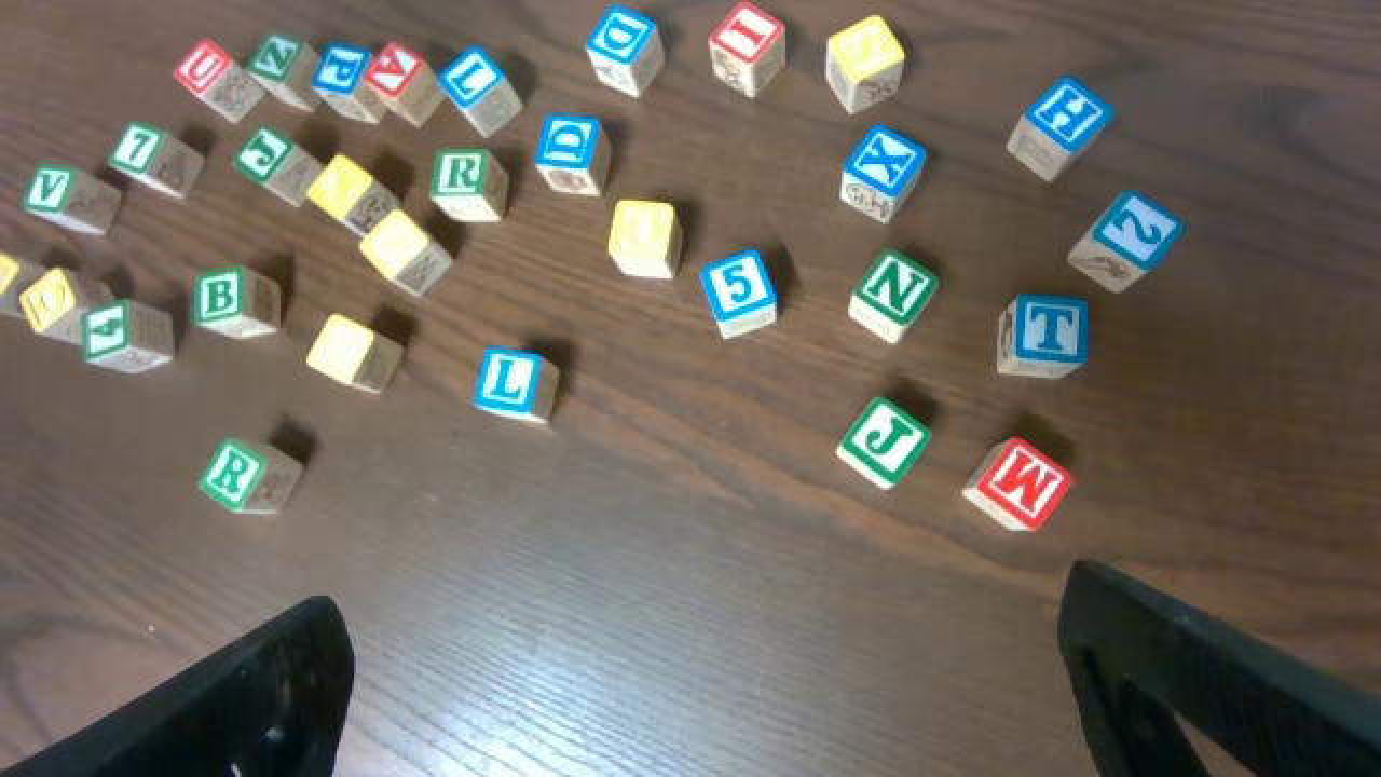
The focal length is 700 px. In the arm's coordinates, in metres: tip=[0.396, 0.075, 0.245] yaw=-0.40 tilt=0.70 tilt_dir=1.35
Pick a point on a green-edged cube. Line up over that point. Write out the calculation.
Green-edged cube: at (894, 292)
Going straight down, the gripper lands at: (761, 593)
Gap right in the image ≈ 0.066 m
Gap up in the image ≈ 0.136 m
Image right, in the arm's axes = (cos(yaw), sin(yaw)) = (cos(-0.40), sin(-0.40)) = (0.921, -0.389)
Image up, in the arm's axes = (-sin(yaw), cos(yaw)) = (0.389, 0.921)
Move = gap right × image right + gap up × image up = 0.066 × (0.921, -0.389) + 0.136 × (0.389, 0.921) = (0.114, 0.100) m
Target = tip + move = (0.396, 0.075) + (0.114, 0.100) = (0.510, 0.175) m
Length of the move = √(0.114² + 0.100²) = 0.152 m
Already lined up (within 0.02 m)? 0.152 ≥ 0.02, so no
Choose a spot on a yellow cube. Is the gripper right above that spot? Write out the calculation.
Yellow cube: at (644, 234)
Going straight down, the gripper lands at: (761, 593)
Gap right in the image ≈ -0.054 m
Gap up in the image ≈ 0.175 m
Image right, in the arm's axes = (cos(yaw), sin(yaw)) = (cos(-0.40), sin(-0.40)) = (0.921, -0.389)
Image up, in the arm's axes = (-sin(yaw), cos(yaw)) = (0.389, 0.921)
Move = gap right × image right + gap up × image up = -0.054 × (0.921, -0.389) + 0.175 × (0.389, 0.921) = (0.018, 0.182) m
Target = tip + move = (0.396, 0.075) + (0.018, 0.182) = (0.414, 0.257) m
Length of the move = √(0.018² + 0.182²) = 0.183 m
Lined up (within 0.02 m)? 0.183 ≥ 0.02, so no
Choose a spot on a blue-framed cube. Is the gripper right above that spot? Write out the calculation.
Blue-framed cube: at (885, 165)
Going straight down, the gripper lands at: (761, 593)
Gap right in the image ≈ 0.065 m
Gap up in the image ≈ 0.202 m
Image right, in the arm's axes = (cos(yaw), sin(yaw)) = (cos(-0.40), sin(-0.40)) = (0.921, -0.389)
Image up, in the arm's axes = (-sin(yaw), cos(yaw)) = (0.389, 0.921)
Move = gap right × image right + gap up × image up = 0.065 × (0.921, -0.389) + 0.202 × (0.389, 0.921) = (0.138, 0.161) m
Target = tip + move = (0.396, 0.075) + (0.138, 0.161) = (0.534, 0.236) m
Length of the move = √(0.138² + 0.161²) = 0.212 m
Lined up (within 0.02 m)? 0.212 ≥ 0.02, so no
